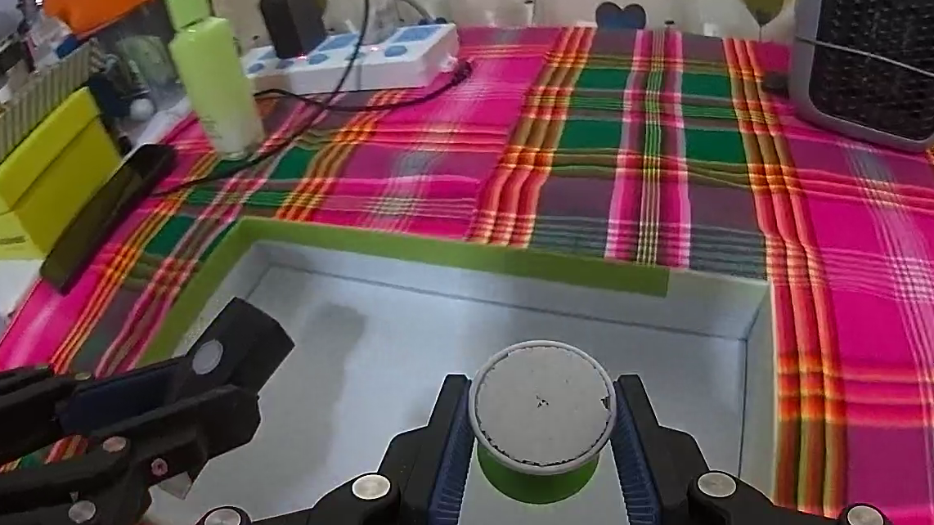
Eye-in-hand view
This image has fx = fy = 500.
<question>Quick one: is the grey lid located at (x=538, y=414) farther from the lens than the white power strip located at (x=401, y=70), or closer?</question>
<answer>Closer.</answer>
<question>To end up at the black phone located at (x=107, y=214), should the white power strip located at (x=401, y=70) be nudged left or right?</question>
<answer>Left.</answer>
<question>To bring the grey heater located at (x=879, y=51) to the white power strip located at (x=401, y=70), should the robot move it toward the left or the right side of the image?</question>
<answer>Left.</answer>
